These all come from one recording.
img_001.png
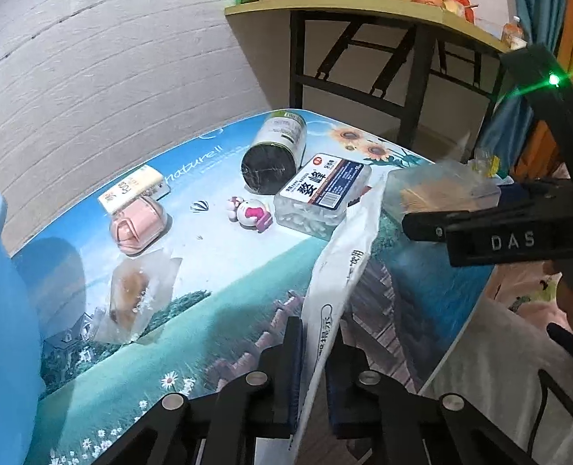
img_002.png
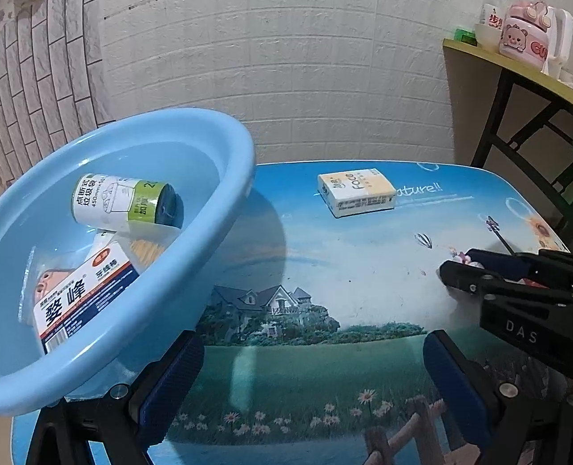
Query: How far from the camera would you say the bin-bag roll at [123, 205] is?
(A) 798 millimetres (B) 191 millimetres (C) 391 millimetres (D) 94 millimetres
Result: B
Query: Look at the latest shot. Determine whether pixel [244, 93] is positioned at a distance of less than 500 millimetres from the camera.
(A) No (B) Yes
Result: A
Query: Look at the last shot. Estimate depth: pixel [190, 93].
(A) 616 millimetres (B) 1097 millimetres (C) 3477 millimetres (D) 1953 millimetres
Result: A
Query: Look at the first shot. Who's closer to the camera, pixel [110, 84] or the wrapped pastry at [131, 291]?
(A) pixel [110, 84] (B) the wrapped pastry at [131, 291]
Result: B
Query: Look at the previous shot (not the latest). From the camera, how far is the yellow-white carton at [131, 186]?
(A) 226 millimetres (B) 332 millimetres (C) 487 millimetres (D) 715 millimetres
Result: A
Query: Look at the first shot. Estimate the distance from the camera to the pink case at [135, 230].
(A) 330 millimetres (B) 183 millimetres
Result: B
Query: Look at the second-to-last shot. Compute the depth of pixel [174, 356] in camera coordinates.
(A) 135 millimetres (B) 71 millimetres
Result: A
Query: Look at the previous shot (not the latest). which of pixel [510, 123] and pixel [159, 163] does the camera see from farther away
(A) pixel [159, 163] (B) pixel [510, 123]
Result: B
